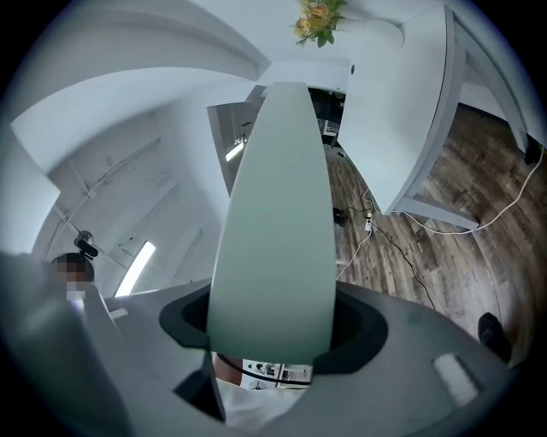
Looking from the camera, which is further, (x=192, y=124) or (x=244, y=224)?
(x=192, y=124)

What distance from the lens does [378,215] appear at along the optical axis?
130.0cm

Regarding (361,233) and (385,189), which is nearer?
(385,189)

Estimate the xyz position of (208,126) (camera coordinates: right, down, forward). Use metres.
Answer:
(-0.801, -1.106, 1.304)

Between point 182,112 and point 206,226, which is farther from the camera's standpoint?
point 206,226

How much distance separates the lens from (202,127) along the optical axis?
1.317m

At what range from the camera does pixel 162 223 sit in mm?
2056

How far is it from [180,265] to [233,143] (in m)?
3.454

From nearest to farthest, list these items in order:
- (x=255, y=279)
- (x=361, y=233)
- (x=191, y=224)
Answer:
(x=255, y=279), (x=361, y=233), (x=191, y=224)

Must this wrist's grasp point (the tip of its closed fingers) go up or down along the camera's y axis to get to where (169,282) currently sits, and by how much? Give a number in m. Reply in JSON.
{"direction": "down", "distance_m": 1.450}

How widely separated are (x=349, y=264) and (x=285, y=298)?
224.9cm

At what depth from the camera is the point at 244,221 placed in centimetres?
8.1

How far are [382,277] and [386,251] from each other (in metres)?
0.278

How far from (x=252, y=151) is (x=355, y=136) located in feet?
2.310

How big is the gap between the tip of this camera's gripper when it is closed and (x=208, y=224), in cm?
326.4

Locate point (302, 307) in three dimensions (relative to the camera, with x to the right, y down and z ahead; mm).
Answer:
(17, 52, 64)

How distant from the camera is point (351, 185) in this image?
85.81 inches

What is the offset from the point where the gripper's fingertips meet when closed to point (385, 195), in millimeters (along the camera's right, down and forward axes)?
(348, -118, 213)

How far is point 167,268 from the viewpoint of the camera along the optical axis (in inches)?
87.60

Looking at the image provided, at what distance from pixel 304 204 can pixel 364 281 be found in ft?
6.060

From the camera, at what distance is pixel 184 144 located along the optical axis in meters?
1.516

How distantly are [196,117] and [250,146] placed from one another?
6.083ft

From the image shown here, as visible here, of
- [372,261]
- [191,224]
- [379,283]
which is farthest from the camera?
[191,224]

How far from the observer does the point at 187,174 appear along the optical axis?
192.3 cm

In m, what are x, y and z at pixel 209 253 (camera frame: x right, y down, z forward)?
(-2.032, 1.181, 3.821)

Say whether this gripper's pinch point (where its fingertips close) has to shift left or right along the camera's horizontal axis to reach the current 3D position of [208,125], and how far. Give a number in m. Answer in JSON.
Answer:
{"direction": "left", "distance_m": 0.779}

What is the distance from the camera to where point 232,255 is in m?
0.074
